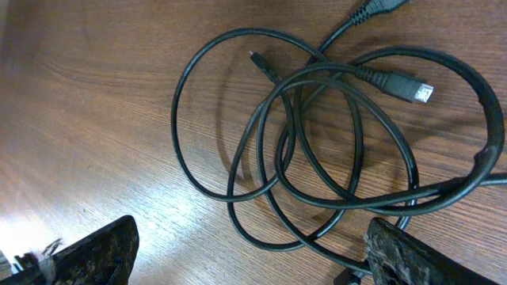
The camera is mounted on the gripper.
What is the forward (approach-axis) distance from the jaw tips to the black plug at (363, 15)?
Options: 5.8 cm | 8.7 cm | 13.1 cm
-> 13.1 cm
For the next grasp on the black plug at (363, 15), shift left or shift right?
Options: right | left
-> right
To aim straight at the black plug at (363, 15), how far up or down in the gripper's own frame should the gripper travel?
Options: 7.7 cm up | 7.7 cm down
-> 7.7 cm up
